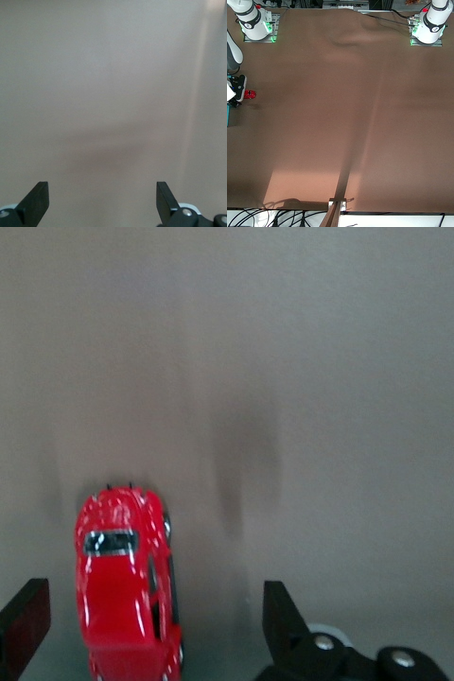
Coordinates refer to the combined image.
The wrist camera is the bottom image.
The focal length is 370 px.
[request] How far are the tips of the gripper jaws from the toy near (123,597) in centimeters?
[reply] 2.0 centimetres
